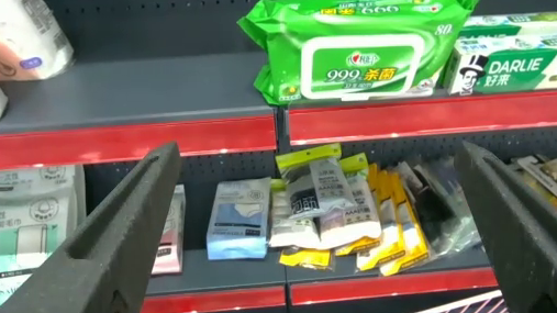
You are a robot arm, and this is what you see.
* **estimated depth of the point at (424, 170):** 79.4 centimeters
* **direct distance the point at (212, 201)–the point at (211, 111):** 45.6 centimeters
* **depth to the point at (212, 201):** 81.0 centimeters
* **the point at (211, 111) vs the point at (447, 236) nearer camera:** The point at (211, 111)
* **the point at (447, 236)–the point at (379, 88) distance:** 44.4 centimeters
